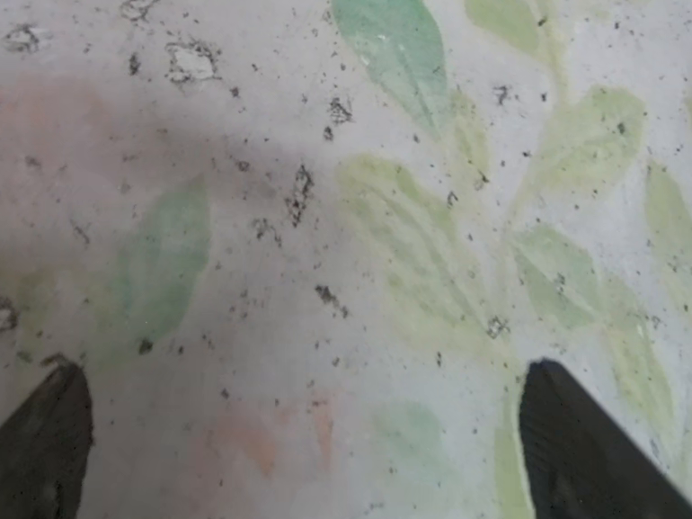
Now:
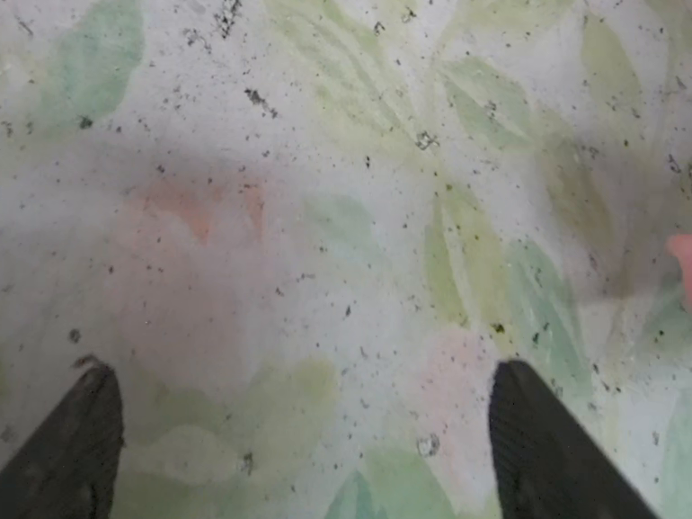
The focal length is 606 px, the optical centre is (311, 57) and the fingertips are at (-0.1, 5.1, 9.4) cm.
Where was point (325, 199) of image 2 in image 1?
[396, 409]
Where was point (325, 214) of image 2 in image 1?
[395, 427]
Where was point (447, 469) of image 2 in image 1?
out of view
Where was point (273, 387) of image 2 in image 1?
out of view
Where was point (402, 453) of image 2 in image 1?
out of view
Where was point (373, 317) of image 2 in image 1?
out of view
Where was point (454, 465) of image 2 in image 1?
out of view
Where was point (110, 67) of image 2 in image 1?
[173, 274]
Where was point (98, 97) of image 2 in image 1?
[159, 313]
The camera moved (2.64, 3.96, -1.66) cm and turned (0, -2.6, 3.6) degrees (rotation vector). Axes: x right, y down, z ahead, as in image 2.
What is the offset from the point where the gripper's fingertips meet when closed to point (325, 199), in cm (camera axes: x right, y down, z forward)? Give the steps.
Same point in image 1: (396, 409)
Lens distortion: small
Corrected for the turn = (396, 409) rotated by (0, 2.6, -3.6) degrees = (446, 405)
Disparity in y = 405 - 199 = 206 px
Pixels from centre = 405 - 57 = 348 px
Depth = (focal length × move down - pixels from centre × move ahead) / disparity = (606 × 3.96 - 348 × (-1.66)) / 206 = (2399.76 - (-577.68)) / 206 = 2977.44 / 206 = 14.5 cm
Right of the camera ≈ 0.3 cm
Down from the camera ≈ 3.2 cm
From the fingertips = (right, down, depth) - fingertips = (0.3, 3.2, 14.5) - (-0.1, 5.1, 9.4) = (0.4, -1.9, 5.1) cm
Between the fingers? no
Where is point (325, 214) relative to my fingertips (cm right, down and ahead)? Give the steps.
Same point in image 1: (395, 427)
Lens distortion: small
Corrected for the turn = (395, 427) rotated by (0, 2.6, -3.6) degrees = (447, 423)
Disparity in y = 423 - 214 = 209 px
Pixels from centre = 423 - 57 = 366 px
Depth = (focal length × move down - pixels from centre × move ahead) / disparity = (606 × 3.96 - 366 × (-1.66)) / 209 = (2399.76 - (-607.56)) / 209 = 3007.32 / 209 = 14.4 cm
Right of the camera ≈ 0.3 cm
Down from the camera ≈ 3.5 cm
From the fingertips = (right, down, depth) - fingertips = (0.3, 3.5, 14.4) - (-0.1, 5.1, 9.4) = (0.4, -1.6, 5.0) cm
Between the fingers? no
